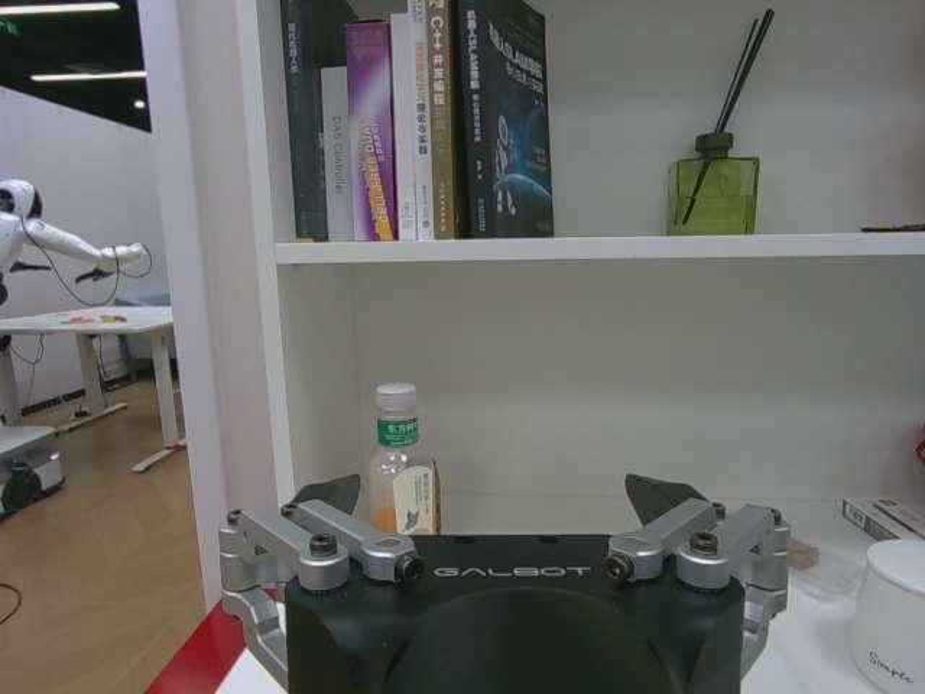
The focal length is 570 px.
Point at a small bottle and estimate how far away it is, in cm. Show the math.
Pixel: (717, 206)
Opposite edges: (669, 184), (756, 184)
Apparent span = 756 - 669 = 87 px
True span: about 9.5 cm
Distance = focal length * true span / apparent span = 570 * 9.5 / 87 = 62.2 cm
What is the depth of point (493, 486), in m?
0.786
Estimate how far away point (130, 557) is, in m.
2.085
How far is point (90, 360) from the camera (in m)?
3.721
